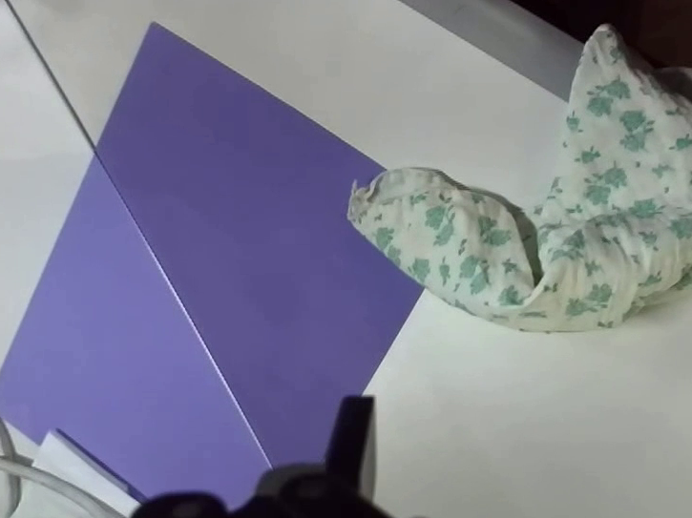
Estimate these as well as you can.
the purple sheet located at (222, 306) measured width (cm)	25.6
the purple sheet located at (222, 306) depth value (cm)	49.7
